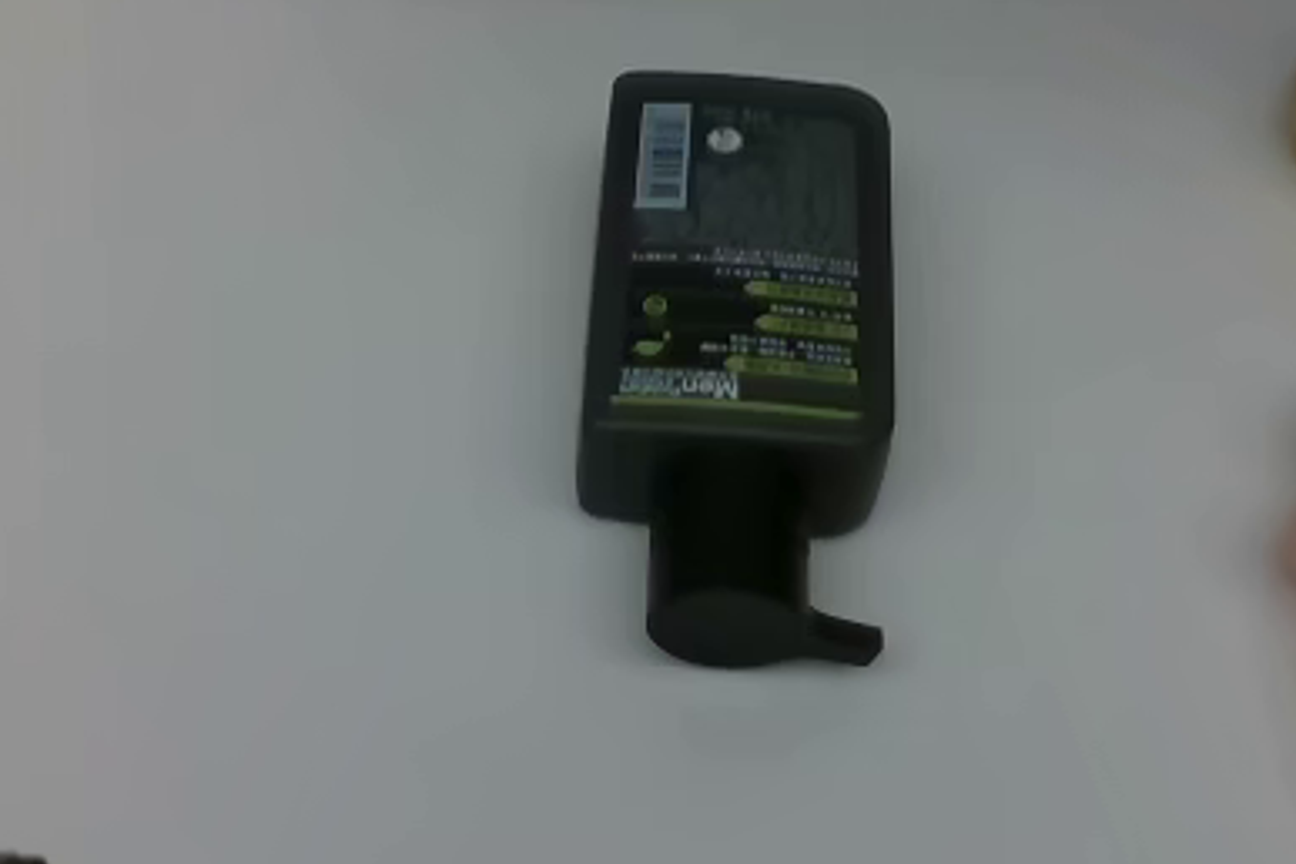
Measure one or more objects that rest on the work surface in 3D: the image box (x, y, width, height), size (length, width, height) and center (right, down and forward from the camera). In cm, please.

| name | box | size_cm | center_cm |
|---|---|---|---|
| black pump bottle | [576, 74, 318, 592] | [13.4, 6.2, 3.7] | [1.8, -1.4, 43.2] |

